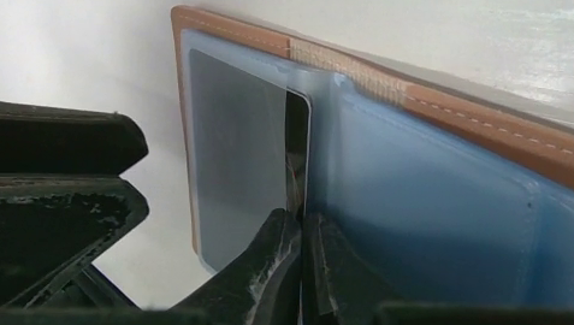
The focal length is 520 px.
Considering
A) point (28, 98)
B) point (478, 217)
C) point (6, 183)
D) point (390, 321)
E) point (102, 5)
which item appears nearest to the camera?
point (390, 321)

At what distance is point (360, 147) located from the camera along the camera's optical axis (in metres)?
0.128

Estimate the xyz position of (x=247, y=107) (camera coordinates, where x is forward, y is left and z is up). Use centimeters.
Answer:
(16.0, 1.2, 1.7)

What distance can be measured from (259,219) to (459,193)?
0.078 m

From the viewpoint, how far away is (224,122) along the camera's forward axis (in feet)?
0.564

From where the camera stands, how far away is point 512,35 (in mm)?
95

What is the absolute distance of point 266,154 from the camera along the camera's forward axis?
0.159 metres

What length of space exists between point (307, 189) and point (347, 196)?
0.015 meters

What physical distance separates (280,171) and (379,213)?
37mm

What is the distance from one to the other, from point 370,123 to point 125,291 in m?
0.279

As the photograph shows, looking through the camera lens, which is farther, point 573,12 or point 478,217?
point 478,217

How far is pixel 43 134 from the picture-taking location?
0.163 metres

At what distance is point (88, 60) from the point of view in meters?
0.274

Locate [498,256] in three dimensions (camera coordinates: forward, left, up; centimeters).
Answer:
(10.6, -4.4, -2.0)

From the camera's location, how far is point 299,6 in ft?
0.454

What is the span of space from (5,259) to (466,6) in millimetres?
130

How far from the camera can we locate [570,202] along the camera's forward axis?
0.090 metres

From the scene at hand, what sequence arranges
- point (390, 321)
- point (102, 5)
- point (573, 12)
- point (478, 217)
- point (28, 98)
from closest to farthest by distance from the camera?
point (390, 321), point (573, 12), point (478, 217), point (102, 5), point (28, 98)

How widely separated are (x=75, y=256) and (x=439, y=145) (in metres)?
0.102

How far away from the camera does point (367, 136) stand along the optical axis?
0.126 m

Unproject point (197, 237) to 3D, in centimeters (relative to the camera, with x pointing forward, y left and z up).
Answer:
(21.5, 3.6, -3.1)

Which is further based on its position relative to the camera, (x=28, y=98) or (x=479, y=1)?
(x=28, y=98)

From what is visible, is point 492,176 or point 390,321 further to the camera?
point 492,176
